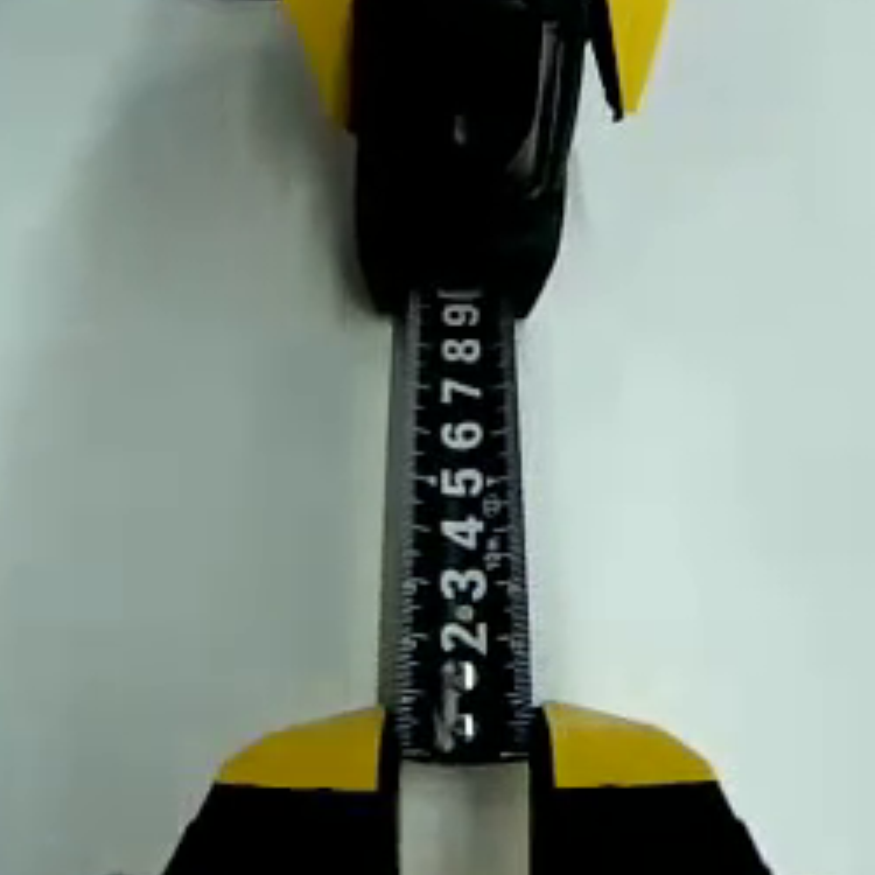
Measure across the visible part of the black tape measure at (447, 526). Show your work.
True span ≈ 2.3 cm
Opposite edges: (397, 526), (523, 526)
Span in pixels = 523 - 397 = 126 px
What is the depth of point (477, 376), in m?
0.148
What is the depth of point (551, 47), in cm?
12.3
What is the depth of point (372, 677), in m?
0.129
